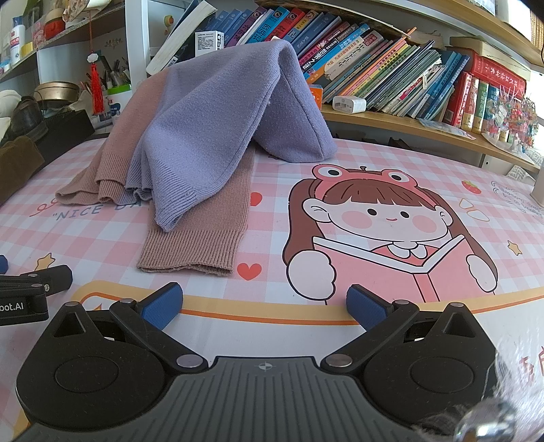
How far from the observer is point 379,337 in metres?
0.064

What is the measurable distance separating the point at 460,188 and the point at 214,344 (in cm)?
36.5

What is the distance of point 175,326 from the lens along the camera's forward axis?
0.439 ft

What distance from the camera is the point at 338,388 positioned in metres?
0.047

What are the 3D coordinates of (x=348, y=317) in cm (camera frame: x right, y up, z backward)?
(5.1, -5.4, -13.9)

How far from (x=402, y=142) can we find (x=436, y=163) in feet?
0.864

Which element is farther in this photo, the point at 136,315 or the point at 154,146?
the point at 154,146

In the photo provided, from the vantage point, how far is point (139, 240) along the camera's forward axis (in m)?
0.193

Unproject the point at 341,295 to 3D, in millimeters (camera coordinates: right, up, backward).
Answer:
(49, -43, -153)

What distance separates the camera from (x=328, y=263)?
6.92 inches

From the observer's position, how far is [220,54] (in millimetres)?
235

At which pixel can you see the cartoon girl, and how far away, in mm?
(384, 231), 204 mm

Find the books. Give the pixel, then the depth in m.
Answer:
(391, 75), 0.381 m

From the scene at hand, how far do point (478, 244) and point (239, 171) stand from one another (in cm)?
26.3

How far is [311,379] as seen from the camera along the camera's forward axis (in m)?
0.051

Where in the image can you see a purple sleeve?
(190,177)

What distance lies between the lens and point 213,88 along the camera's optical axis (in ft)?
0.717

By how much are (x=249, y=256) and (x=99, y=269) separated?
0.118 metres

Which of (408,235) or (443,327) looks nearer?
(443,327)

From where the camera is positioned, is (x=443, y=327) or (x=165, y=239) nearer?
(x=443, y=327)
